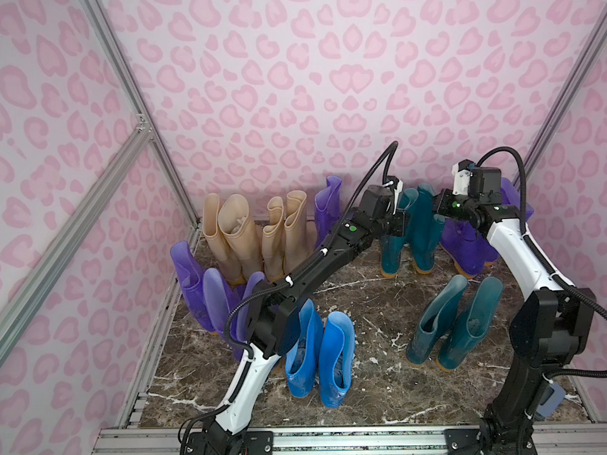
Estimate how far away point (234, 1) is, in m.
0.758
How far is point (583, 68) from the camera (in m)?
0.829
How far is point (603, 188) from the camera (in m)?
0.817
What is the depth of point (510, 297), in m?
1.011
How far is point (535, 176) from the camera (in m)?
1.072
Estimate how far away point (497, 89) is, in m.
0.911
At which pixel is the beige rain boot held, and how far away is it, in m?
(274, 233), 0.847 m
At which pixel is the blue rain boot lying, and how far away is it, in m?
(336, 340), 0.656 m
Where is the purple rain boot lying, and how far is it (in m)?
(327, 201), 0.899 m
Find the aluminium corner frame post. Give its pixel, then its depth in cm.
(144, 130), 91.9 cm
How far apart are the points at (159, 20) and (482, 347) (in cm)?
119.1
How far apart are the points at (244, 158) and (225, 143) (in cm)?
7.5
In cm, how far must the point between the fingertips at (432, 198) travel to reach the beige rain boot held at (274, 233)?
45.4
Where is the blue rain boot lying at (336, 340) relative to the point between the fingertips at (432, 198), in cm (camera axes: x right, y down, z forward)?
-27.7, 32.8, -25.7
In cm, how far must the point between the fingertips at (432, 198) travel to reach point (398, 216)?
18.2
